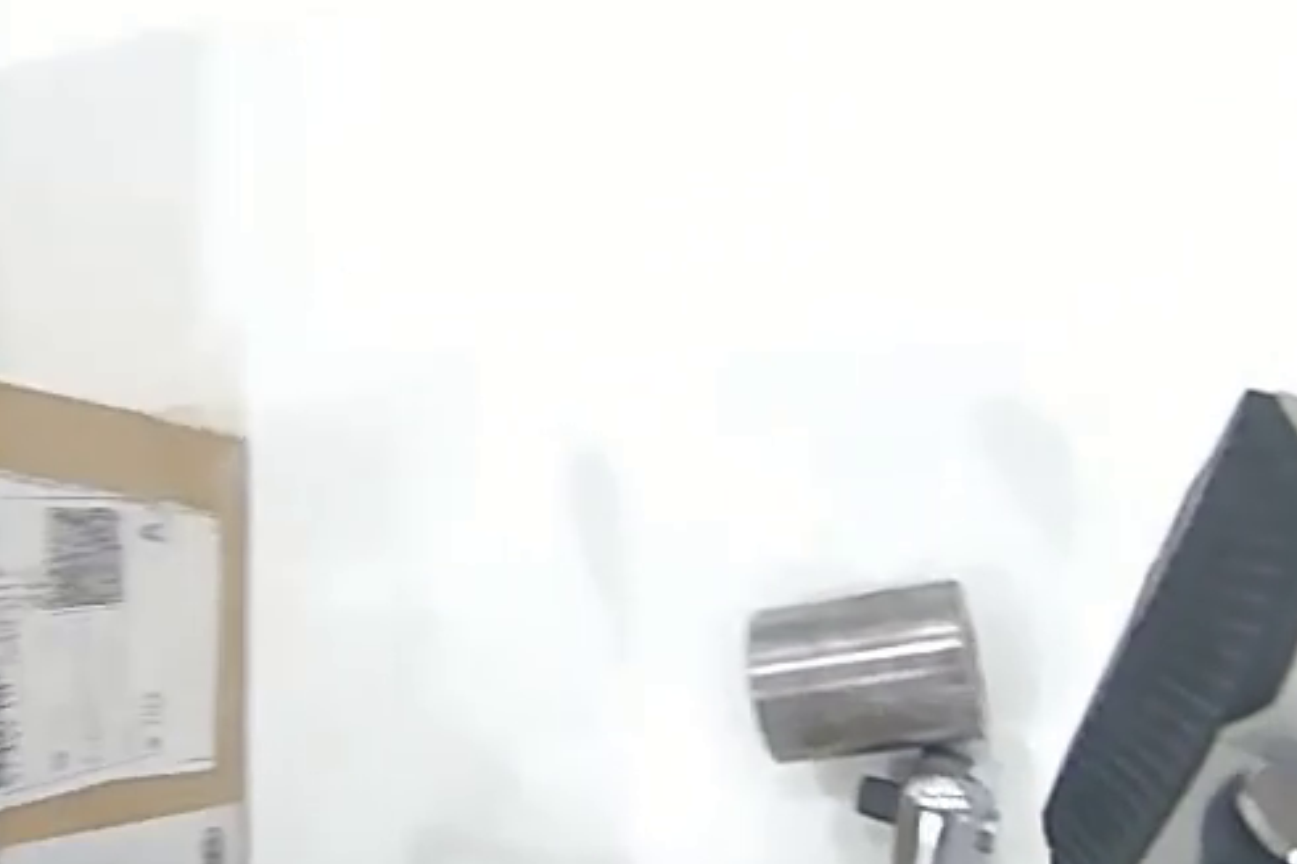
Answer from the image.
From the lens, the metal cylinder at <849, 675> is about 30 centimeters away.
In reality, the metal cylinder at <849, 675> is 4 centimeters wide.
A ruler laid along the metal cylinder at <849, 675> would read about 5 centimeters.
